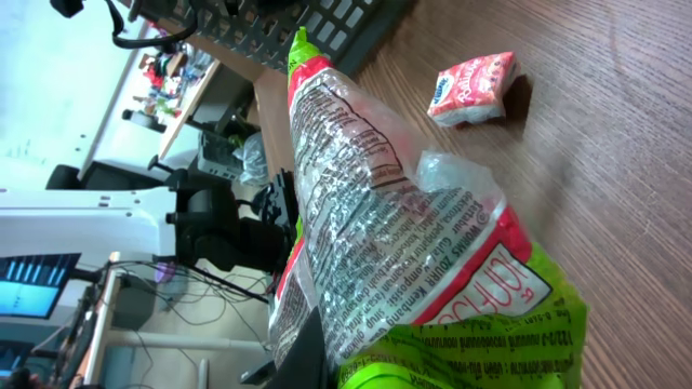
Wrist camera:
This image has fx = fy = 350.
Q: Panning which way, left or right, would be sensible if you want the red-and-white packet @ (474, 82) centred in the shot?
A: right
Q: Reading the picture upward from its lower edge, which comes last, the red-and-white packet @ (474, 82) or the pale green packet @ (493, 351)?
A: the red-and-white packet
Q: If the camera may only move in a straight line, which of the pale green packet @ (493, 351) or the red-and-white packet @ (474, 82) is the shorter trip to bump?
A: the pale green packet
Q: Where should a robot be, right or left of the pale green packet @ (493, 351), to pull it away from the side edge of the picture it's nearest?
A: left
